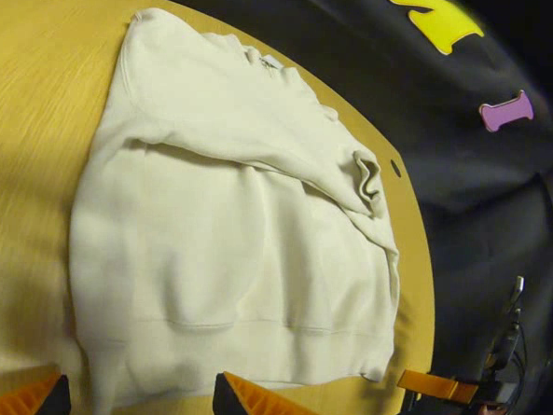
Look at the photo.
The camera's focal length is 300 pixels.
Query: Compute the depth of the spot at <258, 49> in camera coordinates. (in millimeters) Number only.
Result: 548
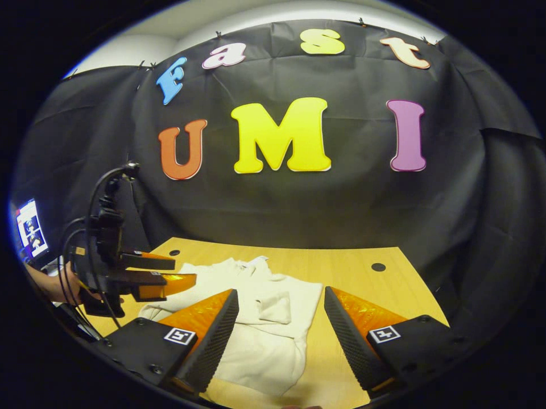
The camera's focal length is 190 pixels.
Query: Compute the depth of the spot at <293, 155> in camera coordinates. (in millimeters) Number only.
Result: 625
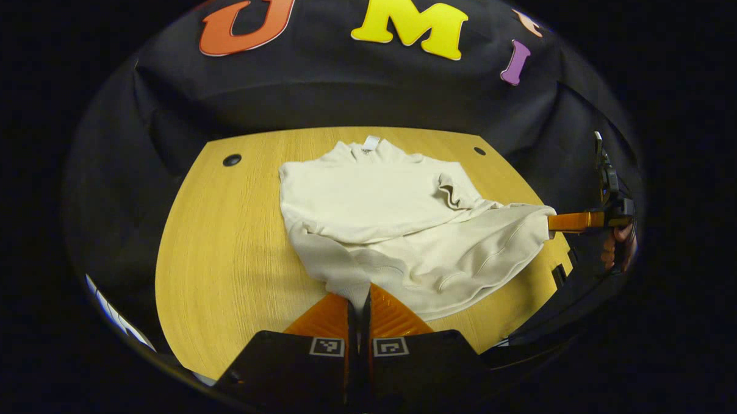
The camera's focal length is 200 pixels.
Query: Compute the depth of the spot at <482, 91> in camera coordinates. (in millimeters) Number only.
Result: 478
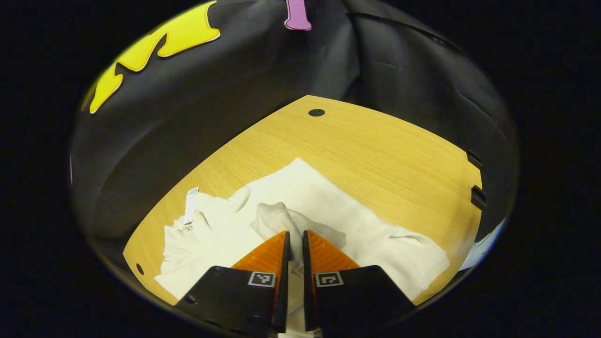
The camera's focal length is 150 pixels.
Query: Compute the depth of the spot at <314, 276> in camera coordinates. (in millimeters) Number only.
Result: 66
